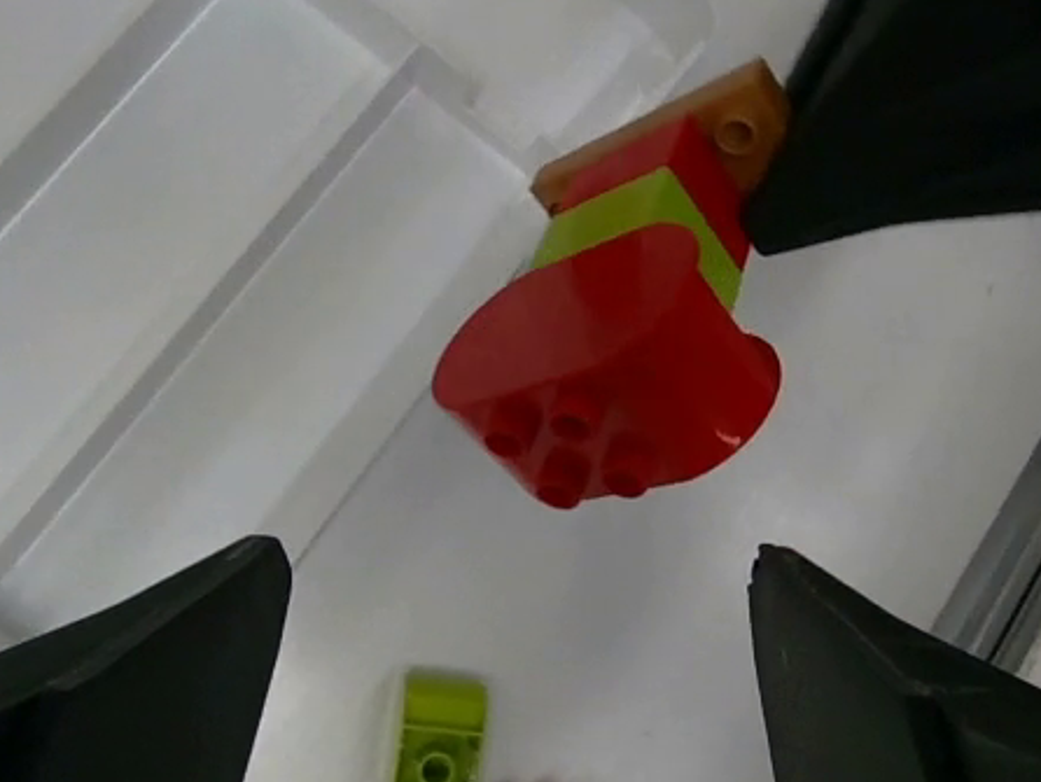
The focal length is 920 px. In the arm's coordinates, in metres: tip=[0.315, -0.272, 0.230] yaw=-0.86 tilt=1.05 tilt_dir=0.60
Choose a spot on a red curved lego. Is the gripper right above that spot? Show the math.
Red curved lego: at (603, 374)
Where the gripper would land: (427, 588)
Error right in the picture ~ 0.016 m
Error up in the picture ~ 0.032 m
Picture right, in the arm's axes = (cos(yaw), sin(yaw)) = (cos(-0.86), sin(-0.86)) = (0.652, -0.758)
Picture up, in the arm's axes = (-sin(yaw), cos(yaw)) = (0.758, 0.652)
Move = error right * picture right + error up * picture up = 0.016 * (0.652, -0.758) + 0.032 * (0.758, 0.652) = (0.035, 0.009) m
New position = tip + move = (0.315, -0.272) + (0.035, 0.009) = (0.350, -0.263) m
Length of the move = sqrt(0.035**2 + 0.009**2) = 0.036 m
Lined up (within 0.02 m)? 0.036 >= 0.02, so no
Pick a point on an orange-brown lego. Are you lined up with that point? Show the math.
Orange-brown lego: at (738, 110)
Where the gripper would land: (427, 588)
Error right in the picture ~ 0.050 m
Error up in the picture ~ 0.094 m
Picture right, in the arm's axes = (cos(yaw), sin(yaw)) = (cos(-0.86), sin(-0.86)) = (0.652, -0.758)
Picture up, in the arm's axes = (-sin(yaw), cos(yaw)) = (0.758, 0.652)
Move = error right * picture right + error up * picture up = 0.050 * (0.652, -0.758) + 0.094 * (0.758, 0.652) = (0.104, 0.023) m
New position = tip + move = (0.315, -0.272) + (0.104, 0.023) = (0.419, -0.249) m
Length of the move = sqrt(0.104**2 + 0.023**2) = 0.107 m
Lined up (within 0.02 m)? 0.107 >= 0.02, so no
